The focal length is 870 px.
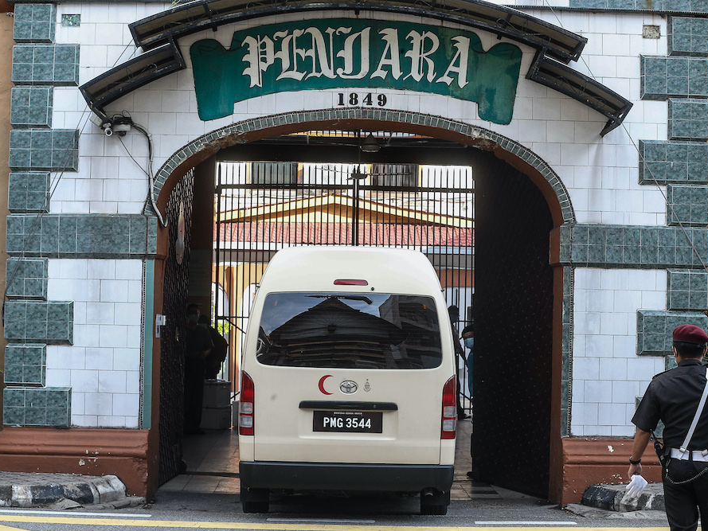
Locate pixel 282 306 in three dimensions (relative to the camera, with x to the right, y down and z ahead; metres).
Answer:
(-0.56, 0.32, 6.84)

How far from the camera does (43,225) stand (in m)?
8.40

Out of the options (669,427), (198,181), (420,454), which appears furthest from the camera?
(198,181)

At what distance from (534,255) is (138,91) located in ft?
14.5

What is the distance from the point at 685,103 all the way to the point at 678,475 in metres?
4.66

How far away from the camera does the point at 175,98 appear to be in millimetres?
8472

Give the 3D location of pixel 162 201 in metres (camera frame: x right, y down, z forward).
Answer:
(-1.89, -0.64, 8.61)

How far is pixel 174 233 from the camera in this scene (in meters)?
9.47

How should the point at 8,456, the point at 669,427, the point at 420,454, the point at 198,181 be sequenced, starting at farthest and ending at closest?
1. the point at 198,181
2. the point at 8,456
3. the point at 420,454
4. the point at 669,427

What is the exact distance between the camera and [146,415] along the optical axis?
833cm

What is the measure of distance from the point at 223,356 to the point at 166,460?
4885 mm

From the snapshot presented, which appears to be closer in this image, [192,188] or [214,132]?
[214,132]

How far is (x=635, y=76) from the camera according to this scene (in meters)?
8.67

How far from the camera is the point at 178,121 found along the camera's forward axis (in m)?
8.46

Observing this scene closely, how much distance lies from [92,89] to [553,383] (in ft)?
17.3

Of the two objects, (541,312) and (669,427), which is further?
(541,312)

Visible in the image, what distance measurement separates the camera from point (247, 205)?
23.8 meters

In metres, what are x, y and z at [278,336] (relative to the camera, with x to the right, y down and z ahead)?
(-0.59, 0.55, 6.79)

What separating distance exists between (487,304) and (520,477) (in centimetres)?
207

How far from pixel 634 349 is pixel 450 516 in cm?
245

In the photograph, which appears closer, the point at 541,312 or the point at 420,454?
the point at 420,454

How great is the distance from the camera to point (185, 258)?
415 inches

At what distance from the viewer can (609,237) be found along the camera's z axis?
8551mm
